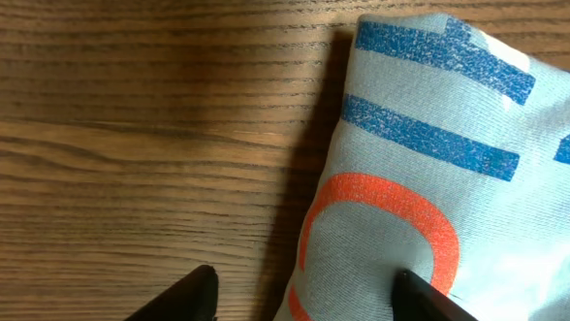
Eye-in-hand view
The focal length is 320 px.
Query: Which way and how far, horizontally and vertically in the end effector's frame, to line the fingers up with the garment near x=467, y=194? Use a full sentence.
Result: It's 4.9 centimetres to the right and 2.4 centimetres up in the gripper's frame.
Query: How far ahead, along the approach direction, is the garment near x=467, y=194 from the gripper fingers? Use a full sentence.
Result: To be level with the garment near x=467, y=194, the gripper must still advance 1.2 centimetres.
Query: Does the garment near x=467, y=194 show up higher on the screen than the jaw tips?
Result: Yes.
